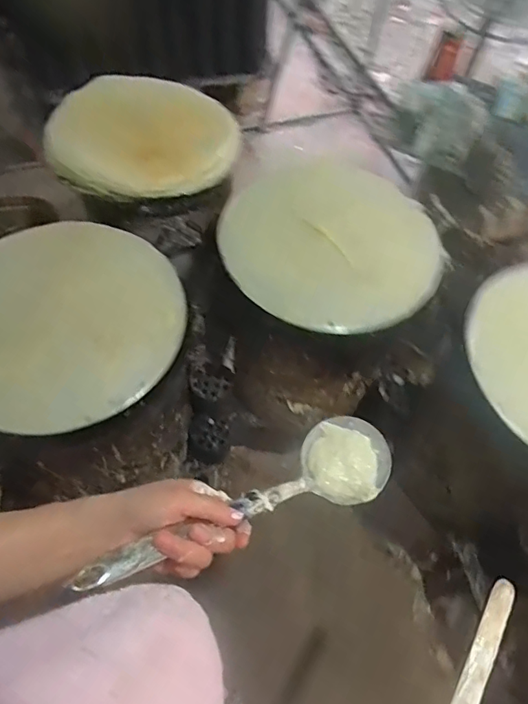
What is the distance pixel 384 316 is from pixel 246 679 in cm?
98.7

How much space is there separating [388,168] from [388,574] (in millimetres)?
1499

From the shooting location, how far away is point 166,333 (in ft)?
2.498

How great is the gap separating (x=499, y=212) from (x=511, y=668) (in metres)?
0.945

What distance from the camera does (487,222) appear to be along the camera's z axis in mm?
1043

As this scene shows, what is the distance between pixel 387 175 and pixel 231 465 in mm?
1288

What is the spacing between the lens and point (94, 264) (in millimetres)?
831

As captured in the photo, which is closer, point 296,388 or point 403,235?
point 403,235

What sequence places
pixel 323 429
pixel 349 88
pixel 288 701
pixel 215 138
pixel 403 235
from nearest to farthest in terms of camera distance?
pixel 323 429, pixel 403 235, pixel 215 138, pixel 288 701, pixel 349 88

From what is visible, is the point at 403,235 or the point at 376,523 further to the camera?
the point at 376,523

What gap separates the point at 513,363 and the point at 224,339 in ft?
2.374

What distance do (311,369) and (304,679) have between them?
83.2 cm

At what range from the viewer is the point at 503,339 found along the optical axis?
0.807 metres

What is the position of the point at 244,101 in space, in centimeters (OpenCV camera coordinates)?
(-9.0, -114.5, 225.7)

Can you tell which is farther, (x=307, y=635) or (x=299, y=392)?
(x=307, y=635)

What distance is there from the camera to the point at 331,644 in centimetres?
127.9

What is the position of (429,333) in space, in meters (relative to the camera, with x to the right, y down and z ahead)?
(0.335, -0.037, 0.998)

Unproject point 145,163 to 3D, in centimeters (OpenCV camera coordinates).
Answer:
(-23.0, -36.5, 95.5)

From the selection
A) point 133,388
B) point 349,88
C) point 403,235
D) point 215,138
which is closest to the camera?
point 133,388

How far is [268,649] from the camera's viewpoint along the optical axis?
1251 millimetres

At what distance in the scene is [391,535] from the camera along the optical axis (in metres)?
1.357

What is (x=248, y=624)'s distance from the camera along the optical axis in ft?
4.123

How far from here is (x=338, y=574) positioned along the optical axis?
132.2 cm
